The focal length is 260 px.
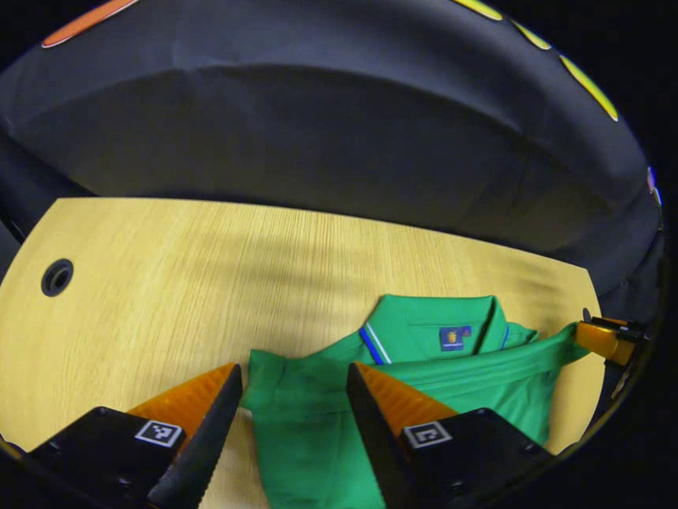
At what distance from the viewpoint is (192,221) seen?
0.293 meters

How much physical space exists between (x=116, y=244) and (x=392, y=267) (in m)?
0.376

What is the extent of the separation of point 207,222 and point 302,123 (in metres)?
0.189

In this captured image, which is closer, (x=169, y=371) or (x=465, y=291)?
(x=169, y=371)

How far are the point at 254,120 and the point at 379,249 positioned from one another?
226 mm

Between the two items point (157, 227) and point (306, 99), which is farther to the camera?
point (157, 227)

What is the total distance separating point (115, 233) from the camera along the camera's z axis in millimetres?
255

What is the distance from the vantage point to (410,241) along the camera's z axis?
0.343 meters

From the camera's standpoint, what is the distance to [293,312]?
0.254 metres

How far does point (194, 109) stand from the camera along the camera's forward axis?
0.594ft

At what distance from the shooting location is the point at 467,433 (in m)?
0.058

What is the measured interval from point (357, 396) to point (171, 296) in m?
0.228

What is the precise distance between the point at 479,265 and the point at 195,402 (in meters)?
0.395

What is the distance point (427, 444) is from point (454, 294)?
28.4 centimetres

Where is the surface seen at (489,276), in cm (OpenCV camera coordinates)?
(23.7, 3.5, 34.5)

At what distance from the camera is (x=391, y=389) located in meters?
0.109

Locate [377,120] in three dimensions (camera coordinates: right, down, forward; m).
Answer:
(0.041, -0.143, 0.207)

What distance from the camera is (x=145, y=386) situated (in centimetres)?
16.9

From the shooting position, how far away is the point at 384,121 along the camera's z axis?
20.7cm

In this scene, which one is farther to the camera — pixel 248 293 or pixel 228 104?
pixel 248 293

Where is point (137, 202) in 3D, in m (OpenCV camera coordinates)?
(-0.308, -0.100, 0.294)
